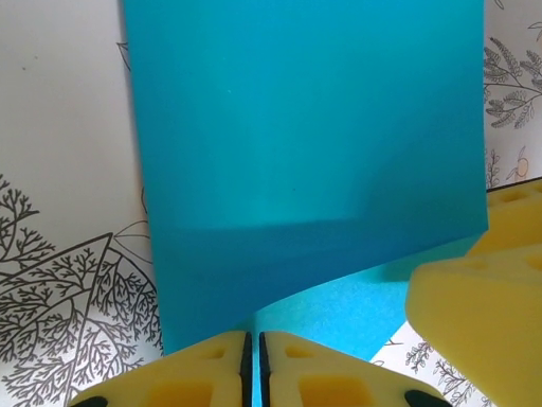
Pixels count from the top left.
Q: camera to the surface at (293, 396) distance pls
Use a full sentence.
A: The surface at (293, 396) has a depth from the camera of 2.5 inches.
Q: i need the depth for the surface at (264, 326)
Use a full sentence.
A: The surface at (264, 326) has a depth from the camera of 4.5 inches.
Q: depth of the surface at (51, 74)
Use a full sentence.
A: In camera coordinates, the surface at (51, 74) has a depth of 3.5 inches.
